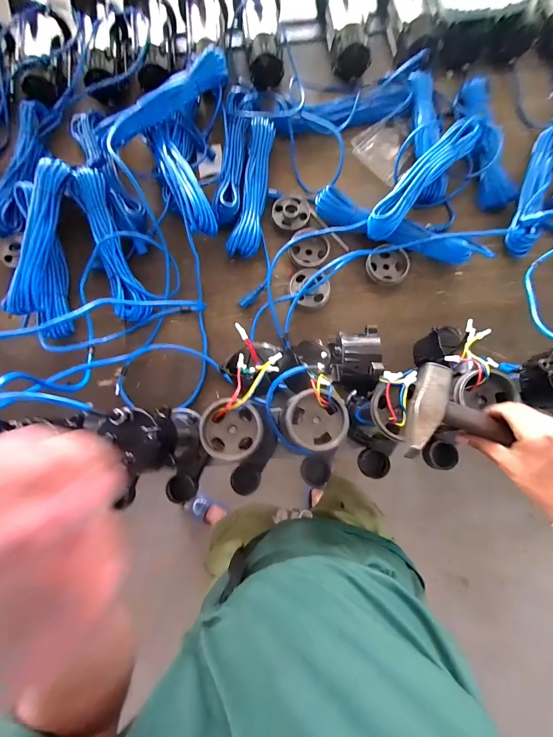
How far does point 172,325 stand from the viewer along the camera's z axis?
26.66 inches

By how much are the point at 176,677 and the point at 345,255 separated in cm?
70.2

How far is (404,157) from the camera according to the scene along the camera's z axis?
77.7 centimetres

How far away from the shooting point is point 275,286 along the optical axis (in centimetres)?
69.4

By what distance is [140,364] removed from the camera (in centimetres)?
66.5

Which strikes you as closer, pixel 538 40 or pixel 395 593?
pixel 395 593

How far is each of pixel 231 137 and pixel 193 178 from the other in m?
0.187

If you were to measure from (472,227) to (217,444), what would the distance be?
79.7 centimetres

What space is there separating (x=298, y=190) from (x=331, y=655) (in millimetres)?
846

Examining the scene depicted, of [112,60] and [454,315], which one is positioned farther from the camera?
[112,60]

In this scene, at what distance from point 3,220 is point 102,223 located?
25.5 cm

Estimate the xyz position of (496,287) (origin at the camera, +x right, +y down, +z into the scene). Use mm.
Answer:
(493, -182, 687)

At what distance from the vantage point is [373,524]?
0.544 meters

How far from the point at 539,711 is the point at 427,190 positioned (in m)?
2.188

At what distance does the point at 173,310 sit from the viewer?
67.3 cm

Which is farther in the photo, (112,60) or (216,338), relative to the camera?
(112,60)

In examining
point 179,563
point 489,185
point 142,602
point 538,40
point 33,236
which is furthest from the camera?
point 179,563

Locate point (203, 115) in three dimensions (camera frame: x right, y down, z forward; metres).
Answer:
(-0.193, -0.669, 0.809)

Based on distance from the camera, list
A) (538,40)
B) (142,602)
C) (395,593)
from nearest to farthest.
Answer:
(395,593) < (538,40) < (142,602)

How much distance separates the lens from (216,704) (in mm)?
252

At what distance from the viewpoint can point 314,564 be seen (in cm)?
38.6

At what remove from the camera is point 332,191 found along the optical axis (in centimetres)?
68.4

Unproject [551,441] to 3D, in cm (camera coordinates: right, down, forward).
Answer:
(28.2, 7.5, 31.5)
